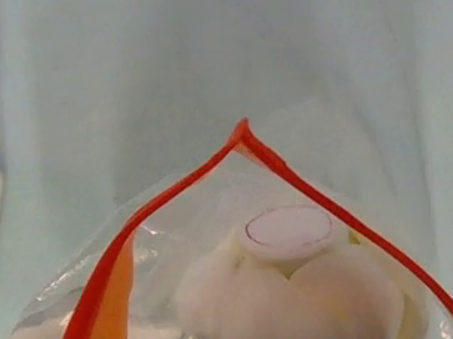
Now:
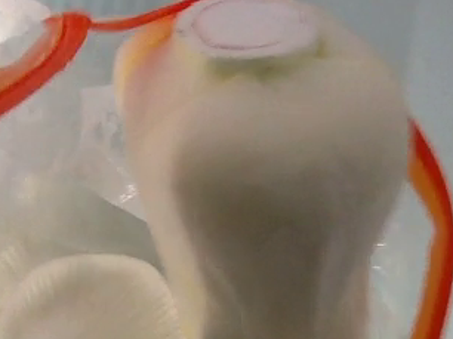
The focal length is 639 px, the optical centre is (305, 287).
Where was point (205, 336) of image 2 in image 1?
moved
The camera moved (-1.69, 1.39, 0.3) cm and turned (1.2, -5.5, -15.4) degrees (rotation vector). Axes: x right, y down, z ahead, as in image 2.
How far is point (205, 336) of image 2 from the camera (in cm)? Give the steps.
Match in image 1: it moved, so can't triangulate
Estimated depth ≈ 14.6 cm
